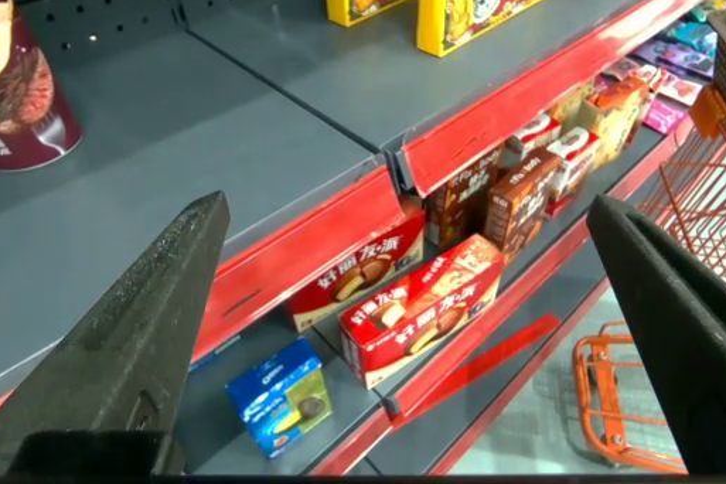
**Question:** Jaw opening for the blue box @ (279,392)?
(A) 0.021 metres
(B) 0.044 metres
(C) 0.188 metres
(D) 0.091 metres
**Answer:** (D)

